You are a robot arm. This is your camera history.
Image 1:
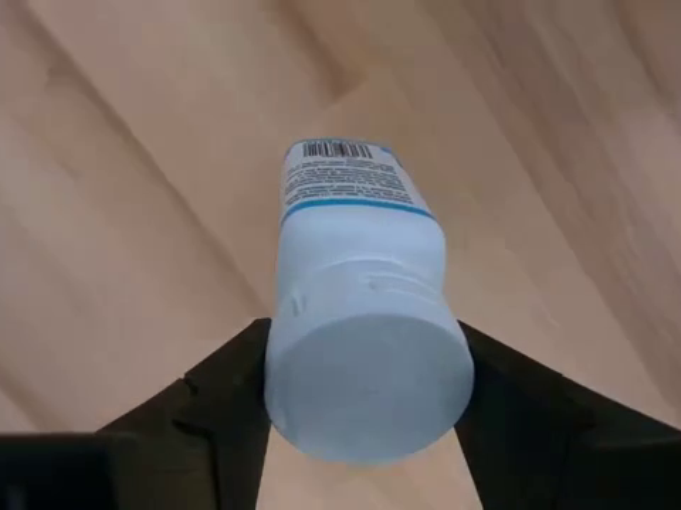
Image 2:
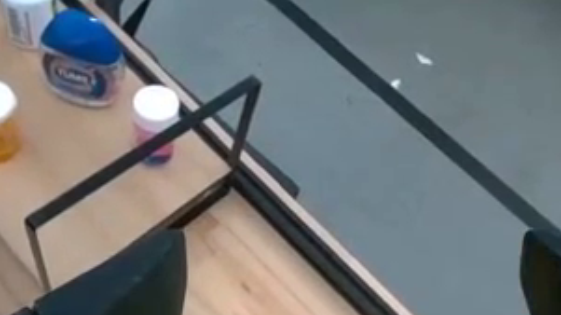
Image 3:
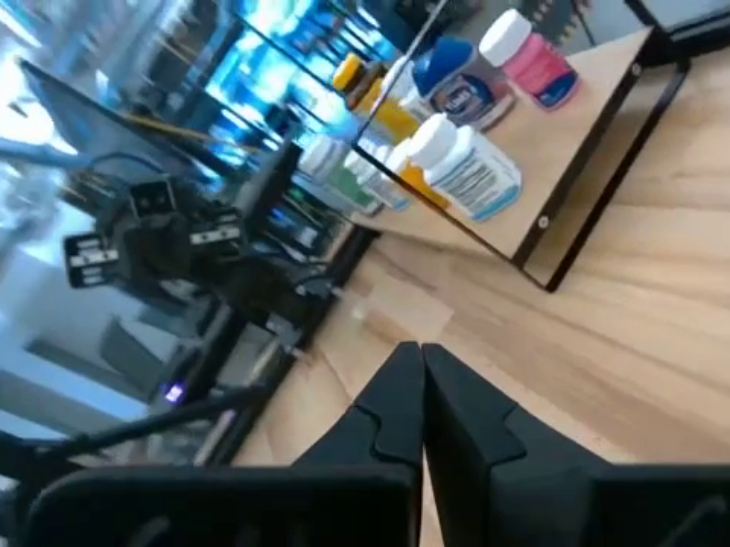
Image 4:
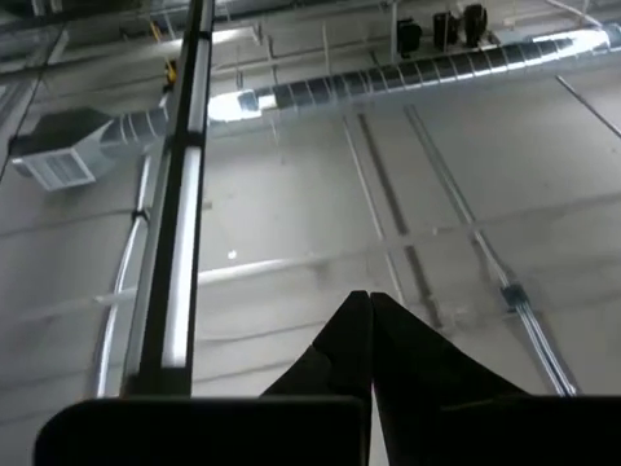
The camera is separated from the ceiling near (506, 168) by 218.9 centimetres.
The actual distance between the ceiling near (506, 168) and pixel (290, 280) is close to 128.1 centimetres.
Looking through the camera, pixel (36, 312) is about 226.5 centimetres away.
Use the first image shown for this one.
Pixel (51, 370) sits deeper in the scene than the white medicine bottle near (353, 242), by 12.5 centimetres.
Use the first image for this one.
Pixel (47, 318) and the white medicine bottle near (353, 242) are 18.6 centimetres apart.
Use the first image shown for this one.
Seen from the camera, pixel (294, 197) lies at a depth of 10.8 centimetres.
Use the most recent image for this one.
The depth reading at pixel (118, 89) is 307.4 centimetres.
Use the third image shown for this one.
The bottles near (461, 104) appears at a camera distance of 47.2 centimetres.
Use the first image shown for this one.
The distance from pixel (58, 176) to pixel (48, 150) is 1.1 centimetres.
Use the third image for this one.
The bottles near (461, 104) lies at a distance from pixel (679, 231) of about 24.4 centimetres.
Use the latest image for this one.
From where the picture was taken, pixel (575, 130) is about 228.0 centimetres away.
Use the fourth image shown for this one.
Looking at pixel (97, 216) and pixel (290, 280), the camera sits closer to pixel (290, 280).
